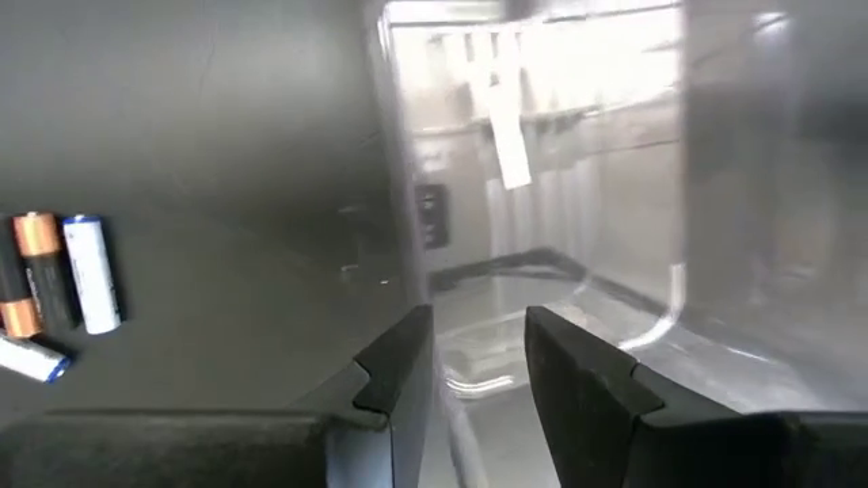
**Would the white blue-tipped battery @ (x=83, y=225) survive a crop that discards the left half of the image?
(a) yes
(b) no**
b

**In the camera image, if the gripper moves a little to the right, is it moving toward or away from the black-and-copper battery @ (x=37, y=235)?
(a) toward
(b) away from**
b

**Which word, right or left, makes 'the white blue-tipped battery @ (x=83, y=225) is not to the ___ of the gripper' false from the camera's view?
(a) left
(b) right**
a

